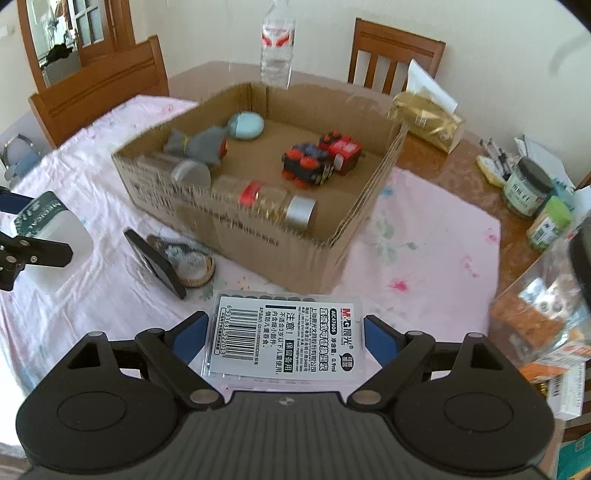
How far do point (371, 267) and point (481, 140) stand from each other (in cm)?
46.5

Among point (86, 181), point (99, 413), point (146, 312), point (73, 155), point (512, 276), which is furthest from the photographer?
point (73, 155)

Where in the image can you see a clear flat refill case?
(284, 336)

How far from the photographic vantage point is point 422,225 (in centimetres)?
29.0

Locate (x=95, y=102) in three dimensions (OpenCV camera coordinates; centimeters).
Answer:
(-48.4, -38.3, 49.2)

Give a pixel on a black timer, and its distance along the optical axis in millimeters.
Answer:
(155, 264), 204 millimeters

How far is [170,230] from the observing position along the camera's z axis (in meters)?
0.277

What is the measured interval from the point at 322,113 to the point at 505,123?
3.595 ft

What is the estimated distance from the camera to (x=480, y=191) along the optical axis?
0.344 m

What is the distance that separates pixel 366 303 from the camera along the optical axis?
0.233 meters

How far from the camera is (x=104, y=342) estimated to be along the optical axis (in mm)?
74

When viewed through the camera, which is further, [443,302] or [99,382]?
[443,302]

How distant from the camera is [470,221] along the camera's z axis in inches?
11.76

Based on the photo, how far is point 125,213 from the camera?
11.33 inches

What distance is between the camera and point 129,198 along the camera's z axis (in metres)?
0.304

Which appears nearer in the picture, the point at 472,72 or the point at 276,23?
the point at 276,23

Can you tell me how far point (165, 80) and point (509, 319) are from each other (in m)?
0.852

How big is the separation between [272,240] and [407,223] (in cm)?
18.0

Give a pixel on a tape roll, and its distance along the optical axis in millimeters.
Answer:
[192,264], 241 millimeters

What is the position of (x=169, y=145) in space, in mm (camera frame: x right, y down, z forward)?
(-134, -123, 277)
